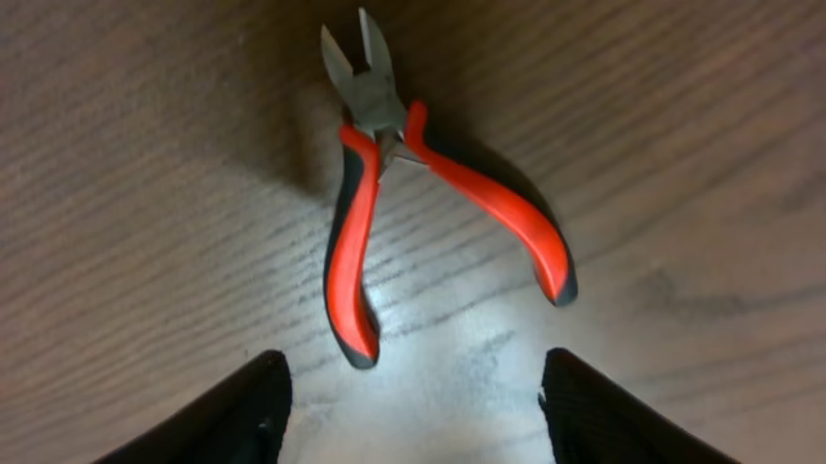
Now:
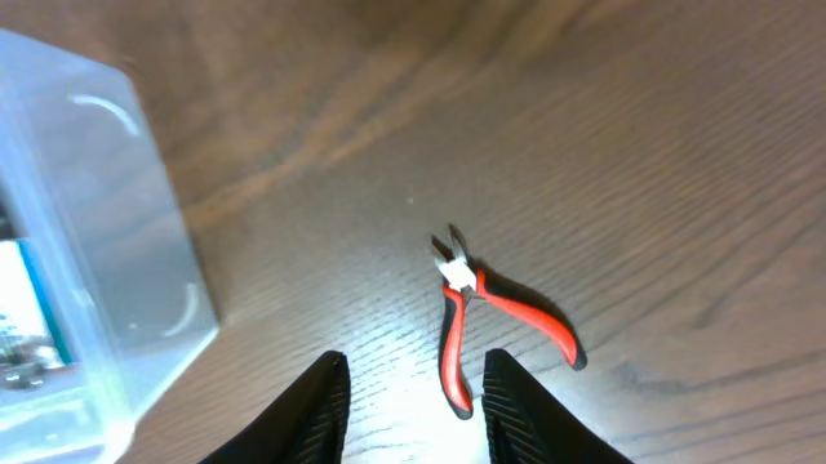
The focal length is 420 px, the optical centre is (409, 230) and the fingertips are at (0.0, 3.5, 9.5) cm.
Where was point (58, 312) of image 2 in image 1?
out of view
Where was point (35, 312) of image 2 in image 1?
out of view
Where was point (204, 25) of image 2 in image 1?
out of view
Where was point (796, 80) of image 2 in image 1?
out of view
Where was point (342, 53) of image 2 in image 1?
out of view
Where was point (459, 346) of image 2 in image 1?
[364, 248]
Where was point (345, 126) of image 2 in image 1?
out of view
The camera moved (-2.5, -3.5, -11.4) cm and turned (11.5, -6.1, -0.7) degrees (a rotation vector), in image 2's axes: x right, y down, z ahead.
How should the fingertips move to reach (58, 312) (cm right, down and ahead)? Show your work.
In image 1: out of view, so can't triangulate
Depth ~ 23.7 cm
Right of the camera ~ -20.0 cm
Down from the camera ~ 4.7 cm
Offset = (right, down, depth) - fingertips = (-20.0, 4.7, 23.7) - (0.0, 3.5, 9.5) = (-20.0, 1.2, 14.2) cm
If I closed now, would that point be between the fingertips? no
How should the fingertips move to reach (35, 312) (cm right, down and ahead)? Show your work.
In image 1: out of view, so can't triangulate
Depth ~ 23.3 cm
Right of the camera ~ -21.0 cm
Down from the camera ~ 4.6 cm
Offset = (right, down, depth) - fingertips = (-21.0, 4.6, 23.3) - (0.0, 3.5, 9.5) = (-21.0, 1.1, 13.8) cm
If I closed now, would that point be between the fingertips? no
